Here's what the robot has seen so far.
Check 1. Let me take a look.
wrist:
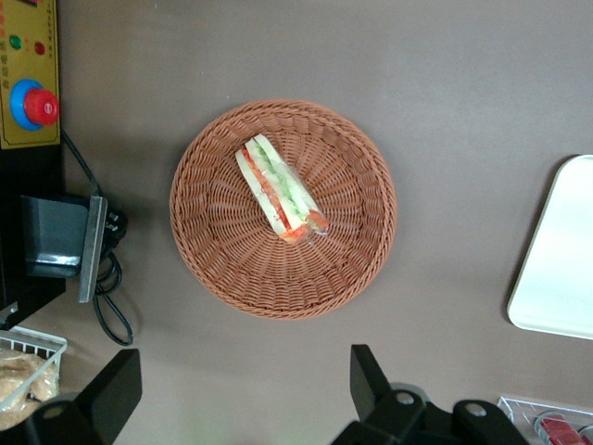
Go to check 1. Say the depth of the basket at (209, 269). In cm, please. Approximately 50.3 cm
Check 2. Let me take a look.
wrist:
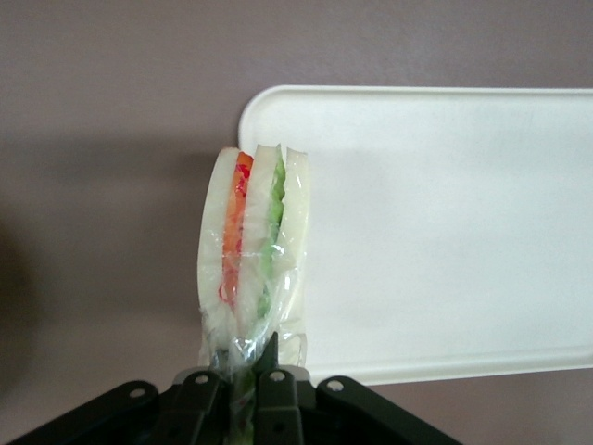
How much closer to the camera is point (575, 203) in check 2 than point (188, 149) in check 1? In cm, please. 12.3 cm
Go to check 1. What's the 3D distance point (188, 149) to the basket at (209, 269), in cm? Approximately 16.6 cm
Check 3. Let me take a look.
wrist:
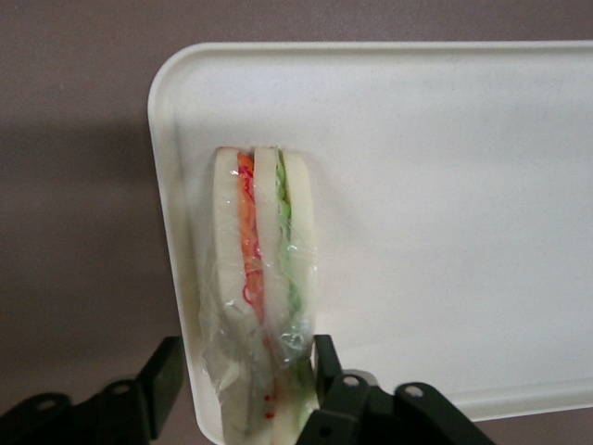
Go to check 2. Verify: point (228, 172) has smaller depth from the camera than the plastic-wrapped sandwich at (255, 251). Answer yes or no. No
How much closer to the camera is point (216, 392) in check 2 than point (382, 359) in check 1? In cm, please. 47.2 cm
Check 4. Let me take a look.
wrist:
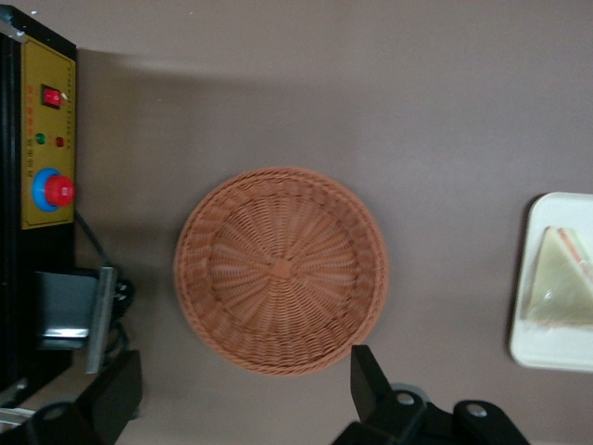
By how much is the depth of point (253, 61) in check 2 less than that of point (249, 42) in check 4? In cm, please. 25.7 cm
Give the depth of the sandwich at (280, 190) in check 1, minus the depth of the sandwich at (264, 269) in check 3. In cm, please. 26.3 cm
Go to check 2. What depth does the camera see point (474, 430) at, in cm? Approximately 39.3 cm
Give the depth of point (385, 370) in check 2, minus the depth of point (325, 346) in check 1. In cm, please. -22.9 cm
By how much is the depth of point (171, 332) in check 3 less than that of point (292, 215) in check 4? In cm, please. 28.5 cm
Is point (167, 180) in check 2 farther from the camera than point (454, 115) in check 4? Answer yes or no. No
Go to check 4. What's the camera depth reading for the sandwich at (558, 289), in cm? Approximately 53.6 cm
